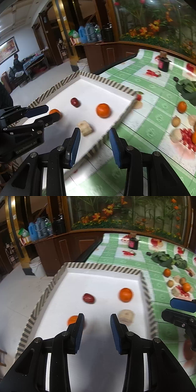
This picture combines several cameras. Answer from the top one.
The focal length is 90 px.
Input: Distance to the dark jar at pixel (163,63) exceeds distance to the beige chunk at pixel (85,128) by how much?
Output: The dark jar at pixel (163,63) is farther by 15.5 cm.
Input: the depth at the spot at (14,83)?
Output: The depth is 277.0 cm.
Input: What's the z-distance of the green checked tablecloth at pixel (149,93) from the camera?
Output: I'd say 25.2 cm.
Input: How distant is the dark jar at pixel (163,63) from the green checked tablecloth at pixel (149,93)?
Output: Somewhere around 21.9 cm.
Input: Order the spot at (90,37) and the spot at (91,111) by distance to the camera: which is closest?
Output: The spot at (91,111), I think.
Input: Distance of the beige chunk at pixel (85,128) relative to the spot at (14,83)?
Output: roughly 443.5 cm
